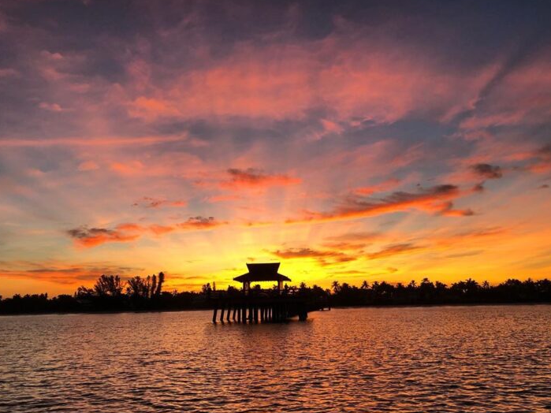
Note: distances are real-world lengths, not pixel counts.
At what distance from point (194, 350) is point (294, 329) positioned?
70.3 ft

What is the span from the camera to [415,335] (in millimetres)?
54825

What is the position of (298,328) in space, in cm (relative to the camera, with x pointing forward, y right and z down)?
(6455, 318, 1709)

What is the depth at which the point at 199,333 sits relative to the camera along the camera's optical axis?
2488 inches

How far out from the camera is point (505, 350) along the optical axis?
37.9 meters

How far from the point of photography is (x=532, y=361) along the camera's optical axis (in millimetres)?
31455

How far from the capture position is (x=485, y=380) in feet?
80.8

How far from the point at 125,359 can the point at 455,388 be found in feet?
84.0

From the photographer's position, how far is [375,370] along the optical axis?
93.6ft

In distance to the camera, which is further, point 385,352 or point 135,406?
point 385,352

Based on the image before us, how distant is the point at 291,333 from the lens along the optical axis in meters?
55.5

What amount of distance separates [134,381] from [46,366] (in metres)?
11.7

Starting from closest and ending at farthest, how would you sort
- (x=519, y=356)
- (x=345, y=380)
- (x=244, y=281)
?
(x=345, y=380), (x=519, y=356), (x=244, y=281)

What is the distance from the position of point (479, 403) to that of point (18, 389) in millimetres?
23376

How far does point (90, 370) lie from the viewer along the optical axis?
31745mm

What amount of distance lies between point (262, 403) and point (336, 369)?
10.1 meters

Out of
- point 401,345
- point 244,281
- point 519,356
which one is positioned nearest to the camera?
point 519,356

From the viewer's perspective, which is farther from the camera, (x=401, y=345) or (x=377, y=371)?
(x=401, y=345)

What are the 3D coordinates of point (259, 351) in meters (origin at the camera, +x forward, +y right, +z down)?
(37.50, -1.28, 11.86)

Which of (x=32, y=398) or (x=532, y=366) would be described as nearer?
(x=32, y=398)

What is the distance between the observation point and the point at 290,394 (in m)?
21.6

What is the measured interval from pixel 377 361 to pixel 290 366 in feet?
22.2

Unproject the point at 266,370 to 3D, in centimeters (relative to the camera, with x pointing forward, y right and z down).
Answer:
(2849, -54, 1018)
